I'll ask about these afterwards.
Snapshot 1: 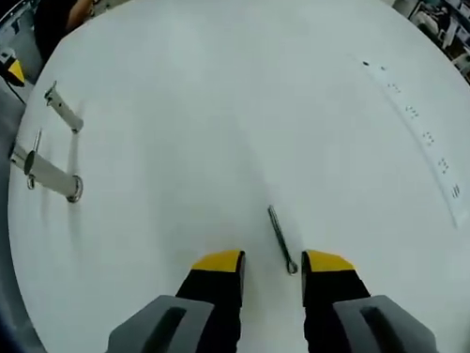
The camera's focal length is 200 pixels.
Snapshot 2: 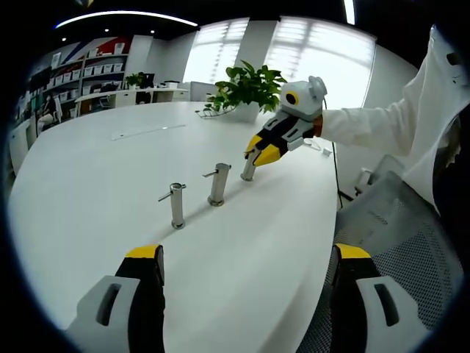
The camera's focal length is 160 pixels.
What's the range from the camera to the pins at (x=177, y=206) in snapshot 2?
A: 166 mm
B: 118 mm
A
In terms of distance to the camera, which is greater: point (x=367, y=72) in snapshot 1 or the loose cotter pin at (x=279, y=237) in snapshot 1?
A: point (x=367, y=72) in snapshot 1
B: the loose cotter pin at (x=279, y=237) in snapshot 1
A
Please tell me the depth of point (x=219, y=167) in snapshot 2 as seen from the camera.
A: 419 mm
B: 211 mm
B
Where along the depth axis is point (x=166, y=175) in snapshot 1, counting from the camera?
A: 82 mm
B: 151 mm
B
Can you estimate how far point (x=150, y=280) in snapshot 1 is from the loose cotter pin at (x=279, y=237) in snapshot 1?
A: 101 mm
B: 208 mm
A
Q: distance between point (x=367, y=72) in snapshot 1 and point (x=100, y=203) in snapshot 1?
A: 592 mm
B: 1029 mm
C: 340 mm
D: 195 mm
C
